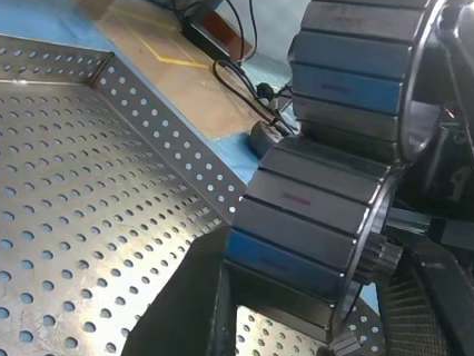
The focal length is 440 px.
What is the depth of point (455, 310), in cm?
6.9
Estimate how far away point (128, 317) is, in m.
0.233
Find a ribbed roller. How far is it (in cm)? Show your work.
Position in the image: (364, 41)
Opposite edges: (294, 39), (438, 69)
Apparent size = √((438 − 294)² + (69 − 39)²) = 147 px
True size ≈ 2.8 cm
Distance = focal length × true size ÷ apparent size = 440 × 2.8 ÷ 147 = 8.4 cm
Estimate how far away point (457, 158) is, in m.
0.124
